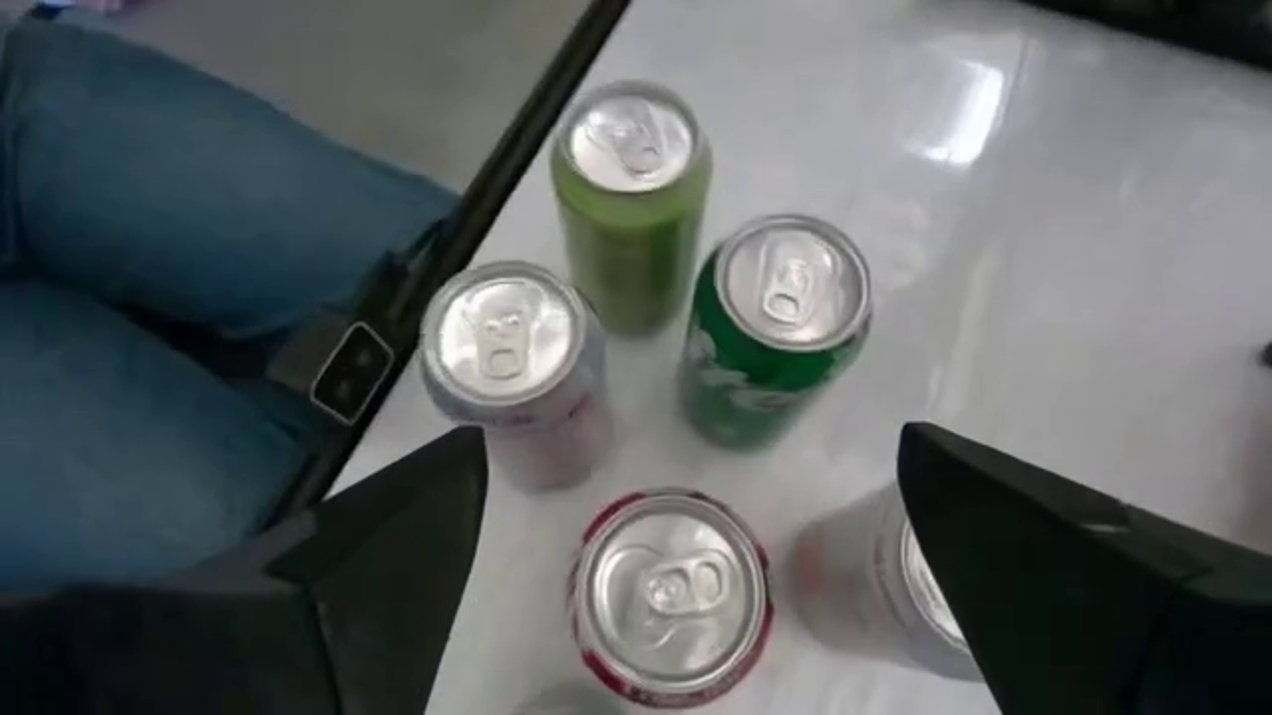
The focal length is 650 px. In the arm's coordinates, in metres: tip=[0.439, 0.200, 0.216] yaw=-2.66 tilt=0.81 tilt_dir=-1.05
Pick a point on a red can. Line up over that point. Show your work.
Red can: pixel (670, 596)
Where the gripper would land: (680, 554)
Error right in the image ≈ -0.003 m
Error up in the image ≈ -0.012 m
Image right, in the arm's axes = (cos(yaw), sin(yaw)) = (cos(-2.66), sin(-2.66)) = (-0.886, -0.463)
Image up, in the arm's axes = (-sin(yaw), cos(yaw)) = (0.463, -0.886)
Move = error right × image right + error up × image up = -0.003 × (-0.886, -0.463) + (-0.012) × (0.463, -0.886) = (-0.003, 0.012) m
Goal = tip + move = (0.439, 0.200) + (-0.003, 0.012) = (0.436, 0.212) m
Length of the move = √((-0.003)² + 0.012²) = 0.012 m
Already lined up (within 0.02 m)? 0.012 < 0.02, so yes
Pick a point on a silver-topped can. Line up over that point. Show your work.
Silver-topped can: pixel (513, 376)
Where the gripper would land: (680, 554)
Error right in the image ≈ -0.054 m
Error up in the image ≈ 0.056 m
Image right, in the arm's axes = (cos(yaw), sin(yaw)) = (cos(-2.66), sin(-2.66)) = (-0.886, -0.463)
Image up, in the arm's axes = (-sin(yaw), cos(yaw)) = (0.463, -0.886)
Move = error right × image right + error up × image up = -0.054 × (-0.886, -0.463) + 0.056 × (0.463, -0.886) = (0.074, -0.025) m
Goal = tip + move = (0.439, 0.200) + (0.074, -0.025) = (0.513, 0.175) m
Length of the move = √(0.074² + (-0.025)²) = 0.078 m
Already lined up (within 0.02 m)? 0.078 ≥ 0.02, so no
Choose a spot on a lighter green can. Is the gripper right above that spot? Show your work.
Lighter green can: pixel (635, 201)
Where the gripper would land: (680, 554)
Error right in the image ≈ -0.014 m
Error up in the image ≈ 0.130 m
Image right, in the arm's axes = (cos(yaw), sin(yaw)) = (cos(-2.66), sin(-2.66)) = (-0.886, -0.463)
Image up, in the arm's axes = (-sin(yaw), cos(yaw)) = (0.463, -0.886)
Move = error right × image right + error up × image up = -0.014 × (-0.886, -0.463) + 0.130 × (0.463, -0.886) = (0.073, -0.109) m
Goal = tip + move = (0.439, 0.200) + (0.073, -0.109) = (0.512, 0.091) m
Length of the move = √(0.073² + (-0.109)²) = 0.131 m
Lined up (within 0.02 m)? 0.131 ≥ 0.02, so no
